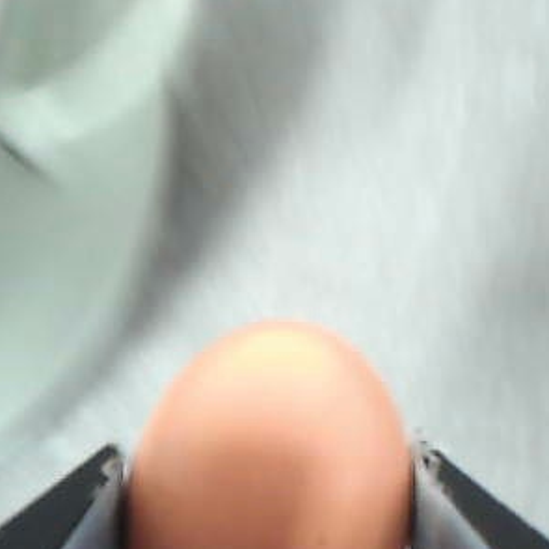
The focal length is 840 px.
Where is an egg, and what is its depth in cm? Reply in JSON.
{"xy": [268, 512], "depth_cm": 10.6}
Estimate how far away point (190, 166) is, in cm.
29.9
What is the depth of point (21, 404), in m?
0.24
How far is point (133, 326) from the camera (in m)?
0.29
